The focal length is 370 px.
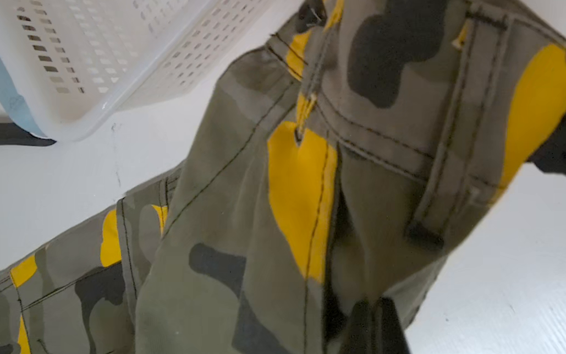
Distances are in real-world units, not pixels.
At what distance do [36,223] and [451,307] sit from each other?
0.421 metres

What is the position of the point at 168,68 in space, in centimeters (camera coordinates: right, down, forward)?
(-8.2, -7.8, 29.5)

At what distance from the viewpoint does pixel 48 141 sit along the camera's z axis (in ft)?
1.459

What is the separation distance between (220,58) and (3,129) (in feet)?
0.867

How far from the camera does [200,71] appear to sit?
0.337 metres

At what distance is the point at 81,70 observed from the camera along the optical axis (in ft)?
1.066

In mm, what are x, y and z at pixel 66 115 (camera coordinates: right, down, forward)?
(-145, -43, 294)

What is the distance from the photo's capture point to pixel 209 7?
0.231 metres

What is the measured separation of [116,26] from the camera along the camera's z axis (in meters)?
0.383

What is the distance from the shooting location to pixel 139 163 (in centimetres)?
39.9

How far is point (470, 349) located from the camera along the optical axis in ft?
0.857

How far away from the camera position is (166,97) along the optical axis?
0.344 m

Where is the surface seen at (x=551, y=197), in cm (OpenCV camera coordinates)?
(18.4, 1.6, 22.7)

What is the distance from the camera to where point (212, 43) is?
0.303 m

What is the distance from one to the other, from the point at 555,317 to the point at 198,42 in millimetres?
311

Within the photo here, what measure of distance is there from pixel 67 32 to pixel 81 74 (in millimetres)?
48

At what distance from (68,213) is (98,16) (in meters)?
0.188

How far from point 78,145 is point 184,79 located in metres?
0.166
